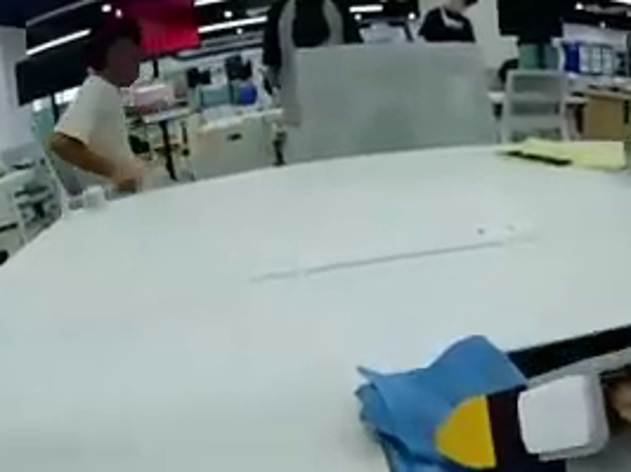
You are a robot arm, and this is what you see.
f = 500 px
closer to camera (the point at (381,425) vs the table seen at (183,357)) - the point at (381,425)
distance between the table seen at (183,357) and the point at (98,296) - 21 cm
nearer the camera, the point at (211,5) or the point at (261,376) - the point at (261,376)
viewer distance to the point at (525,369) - 27 cm
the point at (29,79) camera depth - 321 cm
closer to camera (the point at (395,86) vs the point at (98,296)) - the point at (98,296)
